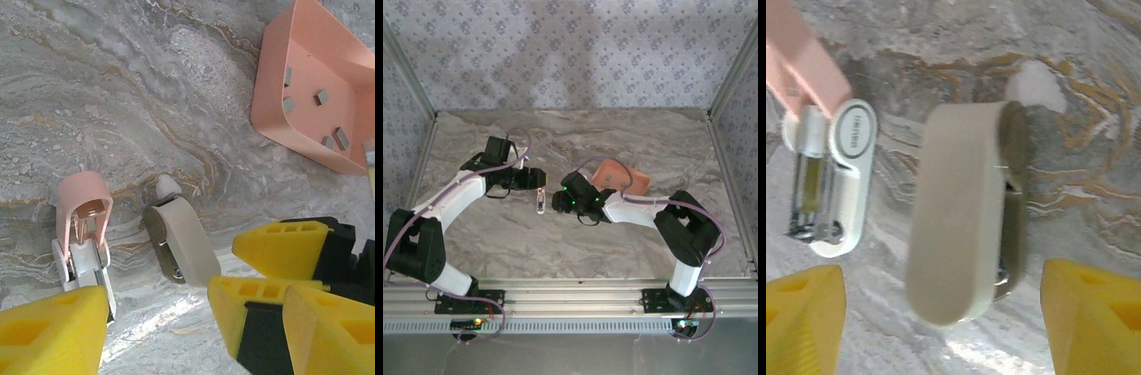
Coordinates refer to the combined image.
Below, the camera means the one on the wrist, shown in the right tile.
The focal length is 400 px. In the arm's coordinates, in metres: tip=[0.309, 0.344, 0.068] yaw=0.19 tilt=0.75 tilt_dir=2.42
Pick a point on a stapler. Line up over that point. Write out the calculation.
Stapler: pixel (828, 183)
Spot straight below the gripper: (963, 272)
Offset right in the image ≈ -0.066 m
Offset up in the image ≈ 0.024 m
Image right, in the arm's axes = (cos(yaw), sin(yaw)) = (cos(0.19), sin(0.19)) = (0.982, 0.189)
Image up, in the arm's axes = (-sin(yaw), cos(yaw)) = (-0.189, 0.982)
Move = offset right × image right + offset up × image up = -0.066 × (0.982, 0.189) + 0.024 × (-0.189, 0.982) = (-0.069, 0.011) m
Goal = tip + move = (0.309, 0.344) + (-0.069, 0.011) = (0.240, 0.355) m
Length of the move = √((-0.069)² + 0.011²) = 0.070 m
Already lined up (within 0.02 m)? 0.070 ≥ 0.02, so no
